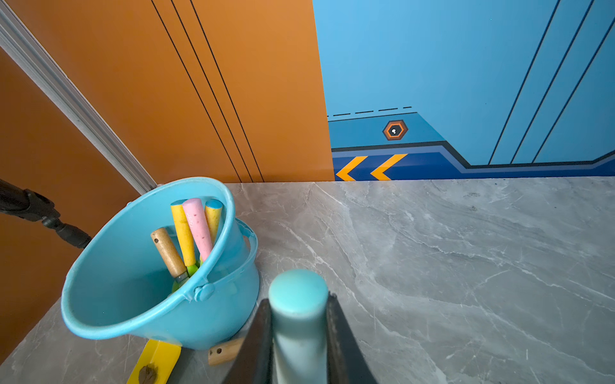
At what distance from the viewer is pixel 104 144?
0.59 meters

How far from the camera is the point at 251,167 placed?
0.59 metres

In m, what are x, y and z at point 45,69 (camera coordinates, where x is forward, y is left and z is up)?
(0.480, 0.572, 0.245)

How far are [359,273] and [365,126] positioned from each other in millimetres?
270

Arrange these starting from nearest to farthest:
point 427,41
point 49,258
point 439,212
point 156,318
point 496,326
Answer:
1. point 156,318
2. point 496,326
3. point 427,41
4. point 439,212
5. point 49,258

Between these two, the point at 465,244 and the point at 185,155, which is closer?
the point at 465,244

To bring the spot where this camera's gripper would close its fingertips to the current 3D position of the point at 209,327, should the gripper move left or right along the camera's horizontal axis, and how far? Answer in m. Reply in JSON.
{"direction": "left", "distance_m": 0.119}

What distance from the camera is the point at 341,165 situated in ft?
1.72

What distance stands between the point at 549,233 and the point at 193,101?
0.70m

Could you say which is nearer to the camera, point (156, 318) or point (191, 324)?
point (156, 318)

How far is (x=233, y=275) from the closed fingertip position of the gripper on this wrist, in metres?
0.18

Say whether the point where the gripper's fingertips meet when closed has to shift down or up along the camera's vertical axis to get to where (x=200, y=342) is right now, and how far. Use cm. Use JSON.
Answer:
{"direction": "down", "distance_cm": 14.7}

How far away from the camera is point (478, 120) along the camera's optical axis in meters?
0.40

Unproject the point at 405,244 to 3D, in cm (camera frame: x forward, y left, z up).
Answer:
(38.5, -18.7, -9.4)

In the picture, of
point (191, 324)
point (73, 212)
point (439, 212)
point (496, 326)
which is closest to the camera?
point (191, 324)

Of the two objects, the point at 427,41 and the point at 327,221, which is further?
the point at 327,221

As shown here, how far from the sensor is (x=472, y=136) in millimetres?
417

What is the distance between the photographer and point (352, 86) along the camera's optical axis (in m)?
0.40

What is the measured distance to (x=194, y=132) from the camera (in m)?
0.55

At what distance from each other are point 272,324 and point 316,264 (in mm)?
325

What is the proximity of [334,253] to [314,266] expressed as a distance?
43 mm

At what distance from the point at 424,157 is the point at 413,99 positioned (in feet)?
0.43

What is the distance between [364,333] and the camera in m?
0.31

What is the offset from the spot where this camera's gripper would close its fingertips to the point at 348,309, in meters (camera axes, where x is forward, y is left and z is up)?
(0.238, -0.073, -0.125)

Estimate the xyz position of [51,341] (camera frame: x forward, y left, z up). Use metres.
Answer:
(0.404, 0.469, -0.271)

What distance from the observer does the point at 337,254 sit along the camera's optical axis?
39.9cm

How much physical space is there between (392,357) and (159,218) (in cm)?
39.4
